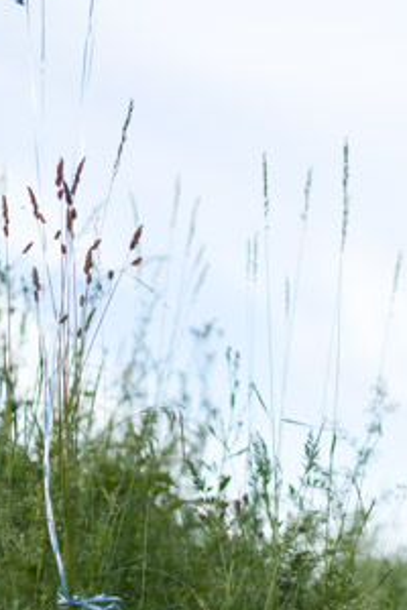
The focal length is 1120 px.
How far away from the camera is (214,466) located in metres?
3.52

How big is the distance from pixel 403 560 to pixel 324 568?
4.23 feet

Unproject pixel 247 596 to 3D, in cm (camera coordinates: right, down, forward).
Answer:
(13, 83, 327)

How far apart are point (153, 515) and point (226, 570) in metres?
0.37

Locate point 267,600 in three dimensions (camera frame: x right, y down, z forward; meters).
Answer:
(0.18, 0.80, 3.12)

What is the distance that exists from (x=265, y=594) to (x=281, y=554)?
16cm

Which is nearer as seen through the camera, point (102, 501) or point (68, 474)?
point (68, 474)

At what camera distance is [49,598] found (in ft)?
9.47

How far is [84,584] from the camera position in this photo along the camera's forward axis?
9.75 ft

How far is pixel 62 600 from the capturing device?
8.97 feet

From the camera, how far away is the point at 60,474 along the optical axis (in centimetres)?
321

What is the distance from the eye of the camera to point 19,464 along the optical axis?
3.76 metres

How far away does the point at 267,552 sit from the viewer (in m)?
3.56

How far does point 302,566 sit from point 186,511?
52cm

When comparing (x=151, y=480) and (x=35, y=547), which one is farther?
(x=151, y=480)

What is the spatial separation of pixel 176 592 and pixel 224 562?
20 centimetres

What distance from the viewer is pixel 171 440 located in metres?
4.04

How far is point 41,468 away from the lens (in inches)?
142

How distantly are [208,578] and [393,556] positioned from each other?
1733 millimetres

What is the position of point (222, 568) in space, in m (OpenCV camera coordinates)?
(0.06, 0.74, 3.25)

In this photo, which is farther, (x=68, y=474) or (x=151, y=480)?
(x=151, y=480)
